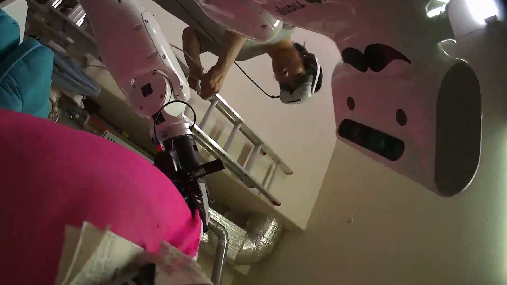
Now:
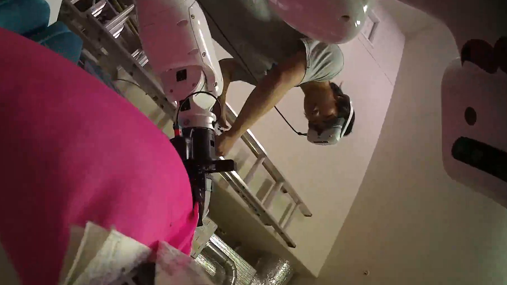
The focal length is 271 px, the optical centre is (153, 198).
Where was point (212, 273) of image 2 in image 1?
[205, 240]
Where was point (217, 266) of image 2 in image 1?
[210, 233]
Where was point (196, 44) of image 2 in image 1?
[154, 47]
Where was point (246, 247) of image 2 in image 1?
[234, 211]
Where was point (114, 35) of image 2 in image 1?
[78, 23]
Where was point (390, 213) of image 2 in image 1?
[368, 161]
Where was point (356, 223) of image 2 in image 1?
[336, 175]
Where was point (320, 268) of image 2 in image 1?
[306, 221]
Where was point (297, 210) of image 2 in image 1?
[279, 170]
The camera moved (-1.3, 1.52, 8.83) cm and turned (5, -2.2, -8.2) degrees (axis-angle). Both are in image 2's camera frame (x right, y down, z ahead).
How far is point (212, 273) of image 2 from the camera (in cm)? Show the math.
In image 1: (205, 240)
Lens distortion: small
Corrected for the turn = (205, 240) rotated by (-5, 2.2, 8.2) degrees = (208, 273)
Disparity in x = 208 - 212 = -4 px, too small to triangulate
Depth by eye ≈ 237.0 cm
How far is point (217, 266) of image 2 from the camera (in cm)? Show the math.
In image 1: (210, 233)
Lens distortion: small
Corrected for the turn = (210, 233) rotated by (-5, 2.2, 8.2) degrees = (215, 267)
Disparity in x = 215 - 217 = -2 px, too small to triangulate
Depth by eye ≈ 236.8 cm
